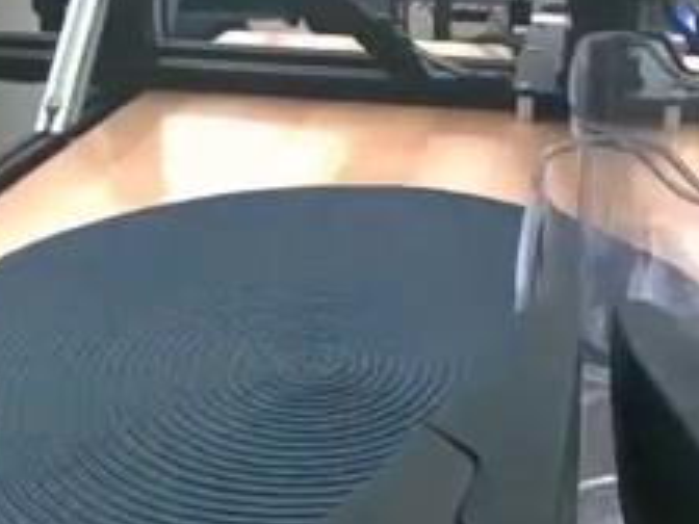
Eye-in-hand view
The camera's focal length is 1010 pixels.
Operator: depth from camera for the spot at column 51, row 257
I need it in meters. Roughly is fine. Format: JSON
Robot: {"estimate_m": 0.54}
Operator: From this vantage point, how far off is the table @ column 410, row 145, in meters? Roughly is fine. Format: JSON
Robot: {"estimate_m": 0.68}
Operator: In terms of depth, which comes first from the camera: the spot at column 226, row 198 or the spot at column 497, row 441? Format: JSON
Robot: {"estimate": "spot at column 497, row 441"}
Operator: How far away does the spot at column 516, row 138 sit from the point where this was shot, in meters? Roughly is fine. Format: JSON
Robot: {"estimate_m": 0.69}
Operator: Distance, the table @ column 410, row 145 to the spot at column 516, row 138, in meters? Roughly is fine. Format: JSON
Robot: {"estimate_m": 0.07}
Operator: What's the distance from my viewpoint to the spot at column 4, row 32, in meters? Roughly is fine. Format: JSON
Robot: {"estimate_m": 0.88}
